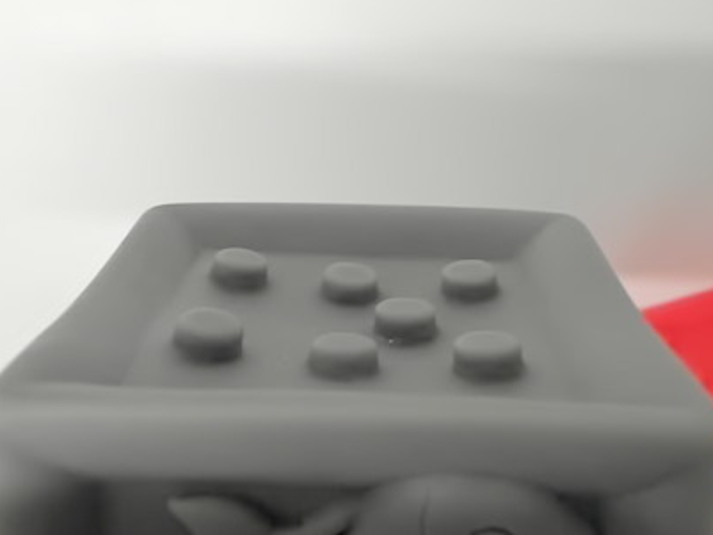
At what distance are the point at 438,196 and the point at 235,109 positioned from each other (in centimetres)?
5.6

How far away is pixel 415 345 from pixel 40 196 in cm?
17.4

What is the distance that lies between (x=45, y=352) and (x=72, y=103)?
16.1 centimetres

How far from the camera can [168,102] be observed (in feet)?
0.731

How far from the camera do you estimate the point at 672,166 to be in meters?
0.225

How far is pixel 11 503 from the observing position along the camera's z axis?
0.237ft

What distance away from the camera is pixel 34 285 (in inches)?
9.42

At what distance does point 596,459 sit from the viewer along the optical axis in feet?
0.229

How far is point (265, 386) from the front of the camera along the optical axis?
0.075 metres

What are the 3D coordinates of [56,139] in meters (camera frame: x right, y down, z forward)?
(-0.075, -0.032, 0.227)

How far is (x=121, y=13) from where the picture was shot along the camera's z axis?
216 mm

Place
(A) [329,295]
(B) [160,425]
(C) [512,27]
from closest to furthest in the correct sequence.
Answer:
(B) [160,425]
(A) [329,295]
(C) [512,27]

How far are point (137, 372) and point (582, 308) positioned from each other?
42 mm

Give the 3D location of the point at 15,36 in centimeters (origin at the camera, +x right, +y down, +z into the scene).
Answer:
(-8.2, -5.6, 21.9)

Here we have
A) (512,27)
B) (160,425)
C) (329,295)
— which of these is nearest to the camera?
(160,425)

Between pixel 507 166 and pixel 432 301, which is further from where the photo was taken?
pixel 507 166

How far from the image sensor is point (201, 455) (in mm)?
70

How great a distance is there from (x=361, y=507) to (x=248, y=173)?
16.5cm

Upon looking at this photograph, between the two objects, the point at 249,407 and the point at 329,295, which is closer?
the point at 249,407

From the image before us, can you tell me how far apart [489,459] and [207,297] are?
0.035 meters

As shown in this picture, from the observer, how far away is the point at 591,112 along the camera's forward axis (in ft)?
0.727

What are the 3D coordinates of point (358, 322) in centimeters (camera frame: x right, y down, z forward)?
(0.0, 0.5, 8.6)
